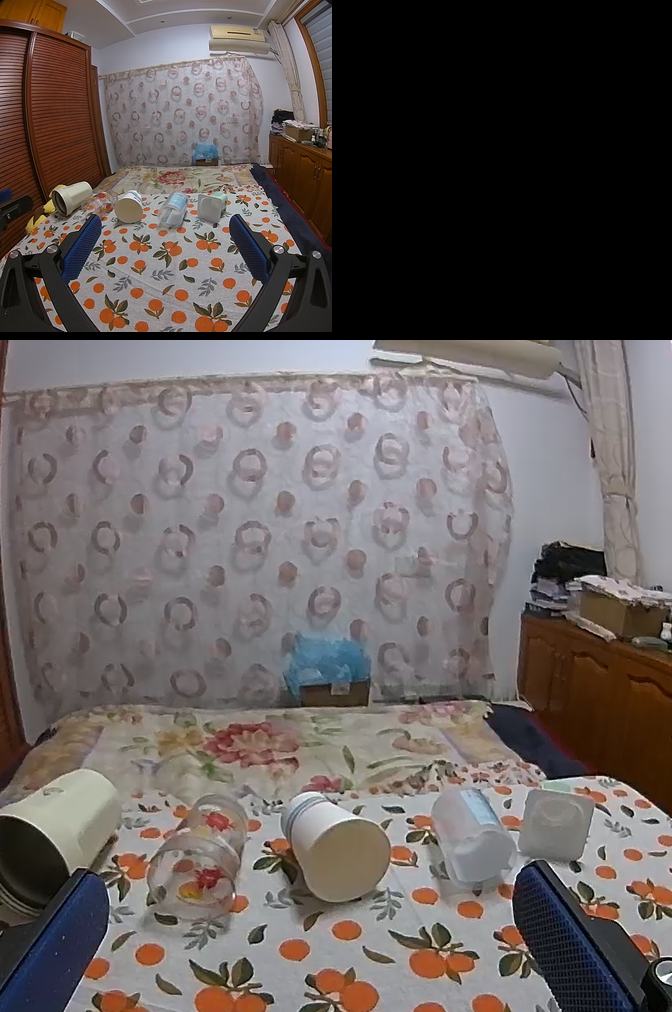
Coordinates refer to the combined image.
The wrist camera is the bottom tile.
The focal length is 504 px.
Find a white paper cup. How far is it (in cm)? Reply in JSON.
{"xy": [334, 843], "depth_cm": 35.4}
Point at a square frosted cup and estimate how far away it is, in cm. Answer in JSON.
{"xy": [555, 822], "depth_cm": 40.1}
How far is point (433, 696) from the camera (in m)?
2.349
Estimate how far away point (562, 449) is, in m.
2.042
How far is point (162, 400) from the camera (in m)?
1.805
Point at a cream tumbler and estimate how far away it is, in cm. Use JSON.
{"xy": [48, 839], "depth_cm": 31.0}
